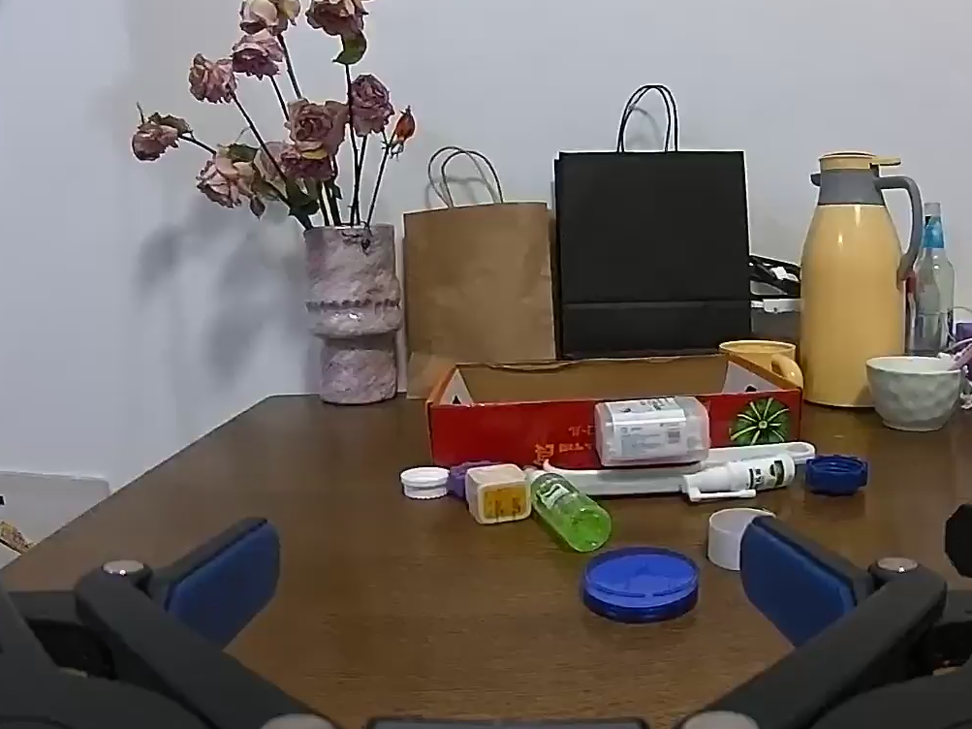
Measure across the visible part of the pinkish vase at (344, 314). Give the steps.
Physical size ≈ 12.3 cm
Opposite edges: (311, 316), (402, 312)
Apparent size = √((402 − 311)² + (316 − 312)²) = 91 px
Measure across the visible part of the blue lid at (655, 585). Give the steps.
Physical size ≈ 6.4 cm
Opposite edges: (582, 585), (697, 585)
Apparent size = 697 − 582 = 115 px
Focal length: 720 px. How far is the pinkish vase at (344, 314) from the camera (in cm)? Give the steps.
Depth = focal length × physical size / apparent size = 720 × 12.3 / 91 = 97.3 cm
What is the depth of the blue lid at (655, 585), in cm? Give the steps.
Depth = focal length × physical size / apparent size = 720 × 6.4 / 115 = 40.1 cm
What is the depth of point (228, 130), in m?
1.013
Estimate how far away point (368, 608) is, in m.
0.387
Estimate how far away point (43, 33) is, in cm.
99.8
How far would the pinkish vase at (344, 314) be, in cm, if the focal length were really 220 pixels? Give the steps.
Depth = focal length × physical size / apparent size = 220 × 12.3 / 91 = 29.7 cm
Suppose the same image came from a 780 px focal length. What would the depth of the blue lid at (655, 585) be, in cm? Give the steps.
Depth = focal length × physical size / apparent size = 780 × 6.4 / 115 = 43.4 cm
